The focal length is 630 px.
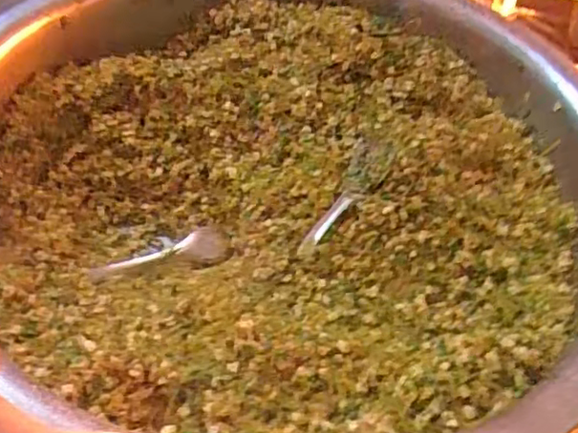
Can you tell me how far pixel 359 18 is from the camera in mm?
873

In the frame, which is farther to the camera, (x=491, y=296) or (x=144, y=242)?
(x=144, y=242)

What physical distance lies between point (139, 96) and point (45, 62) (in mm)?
118

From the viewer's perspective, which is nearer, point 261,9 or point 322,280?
point 322,280

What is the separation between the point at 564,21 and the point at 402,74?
1.593 meters

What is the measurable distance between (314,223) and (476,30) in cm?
37.4

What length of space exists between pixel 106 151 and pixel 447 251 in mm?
424

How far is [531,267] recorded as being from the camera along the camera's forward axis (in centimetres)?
68.1

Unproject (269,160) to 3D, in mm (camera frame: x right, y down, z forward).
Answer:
(-25, -69, 772)

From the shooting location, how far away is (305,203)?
2.419 ft

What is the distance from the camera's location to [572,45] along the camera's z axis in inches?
85.31

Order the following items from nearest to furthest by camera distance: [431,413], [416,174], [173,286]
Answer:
[431,413], [173,286], [416,174]

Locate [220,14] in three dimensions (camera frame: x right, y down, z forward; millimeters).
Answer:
(-96, -280, 868)

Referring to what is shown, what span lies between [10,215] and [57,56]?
21.2 cm

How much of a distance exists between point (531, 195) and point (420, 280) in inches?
6.75

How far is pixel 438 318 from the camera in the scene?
690 mm

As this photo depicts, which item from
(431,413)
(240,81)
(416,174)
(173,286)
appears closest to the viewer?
(431,413)

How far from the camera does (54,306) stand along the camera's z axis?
0.613 metres

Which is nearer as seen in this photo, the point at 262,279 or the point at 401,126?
the point at 262,279

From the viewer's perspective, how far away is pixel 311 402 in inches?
21.28

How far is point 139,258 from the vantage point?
0.706 metres

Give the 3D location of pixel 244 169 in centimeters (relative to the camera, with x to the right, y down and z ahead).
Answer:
(-5.6, -5.9, 77.4)

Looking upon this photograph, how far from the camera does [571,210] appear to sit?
28.00 inches
